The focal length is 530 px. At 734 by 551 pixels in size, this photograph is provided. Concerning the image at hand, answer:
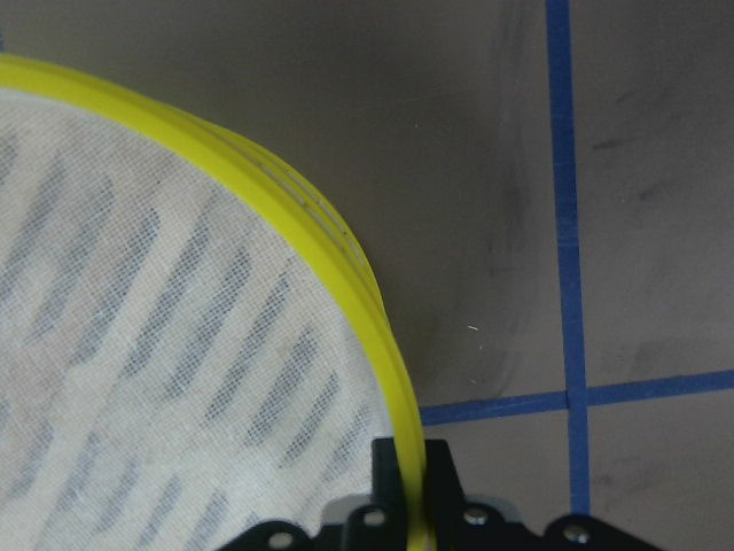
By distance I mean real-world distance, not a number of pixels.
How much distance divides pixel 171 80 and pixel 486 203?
0.147 metres

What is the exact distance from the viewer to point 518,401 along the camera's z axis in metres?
0.258

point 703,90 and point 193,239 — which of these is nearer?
point 193,239

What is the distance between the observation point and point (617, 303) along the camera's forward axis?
0.817ft

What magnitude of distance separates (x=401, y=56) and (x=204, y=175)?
12.3 centimetres

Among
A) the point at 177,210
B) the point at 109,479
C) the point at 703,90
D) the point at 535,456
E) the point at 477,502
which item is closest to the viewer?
the point at 477,502

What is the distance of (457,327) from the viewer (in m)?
0.250

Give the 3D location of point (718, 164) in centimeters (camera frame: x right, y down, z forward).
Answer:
(15.5, -4.8, 23.7)

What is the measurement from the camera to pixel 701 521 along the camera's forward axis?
0.274 metres

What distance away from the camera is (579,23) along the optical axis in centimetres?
22.4

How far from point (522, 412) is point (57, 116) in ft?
0.740

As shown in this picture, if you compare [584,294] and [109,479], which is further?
[584,294]

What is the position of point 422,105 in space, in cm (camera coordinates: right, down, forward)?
(2.1, -7.2, 23.0)

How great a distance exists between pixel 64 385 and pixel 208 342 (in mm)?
44

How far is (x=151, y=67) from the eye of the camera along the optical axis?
225mm

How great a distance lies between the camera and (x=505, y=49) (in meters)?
0.226

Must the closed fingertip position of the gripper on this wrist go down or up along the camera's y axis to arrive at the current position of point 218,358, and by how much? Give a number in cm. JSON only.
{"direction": "up", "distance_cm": 3.5}

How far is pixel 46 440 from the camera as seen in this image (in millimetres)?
158

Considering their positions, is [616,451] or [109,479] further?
[616,451]

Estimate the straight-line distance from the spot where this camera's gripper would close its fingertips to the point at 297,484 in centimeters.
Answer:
3.4

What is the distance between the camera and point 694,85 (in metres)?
0.230

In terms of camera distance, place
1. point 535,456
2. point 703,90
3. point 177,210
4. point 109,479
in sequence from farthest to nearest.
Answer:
point 535,456 → point 703,90 → point 109,479 → point 177,210

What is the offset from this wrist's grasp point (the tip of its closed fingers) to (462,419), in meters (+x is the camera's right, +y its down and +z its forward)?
(0.033, 0.012, 0.100)

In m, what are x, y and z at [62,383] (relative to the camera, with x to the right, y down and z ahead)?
(-0.091, 0.033, 0.154)

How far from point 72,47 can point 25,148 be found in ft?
0.378

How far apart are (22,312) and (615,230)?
0.759ft

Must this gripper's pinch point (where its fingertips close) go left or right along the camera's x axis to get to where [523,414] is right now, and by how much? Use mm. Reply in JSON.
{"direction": "right", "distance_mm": 63}
